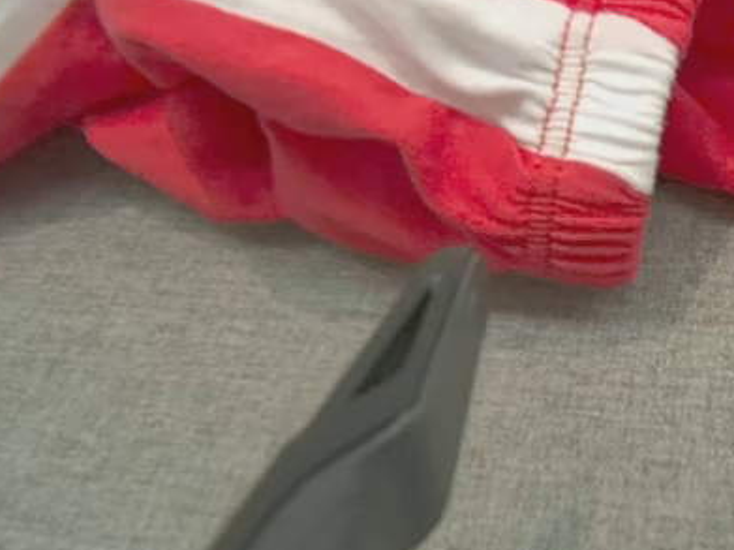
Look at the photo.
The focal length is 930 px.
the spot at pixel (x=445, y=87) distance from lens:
6 inches
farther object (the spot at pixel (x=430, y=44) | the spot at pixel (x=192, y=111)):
the spot at pixel (x=192, y=111)
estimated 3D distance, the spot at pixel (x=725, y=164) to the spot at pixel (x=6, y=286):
6 inches
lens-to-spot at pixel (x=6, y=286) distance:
8 inches
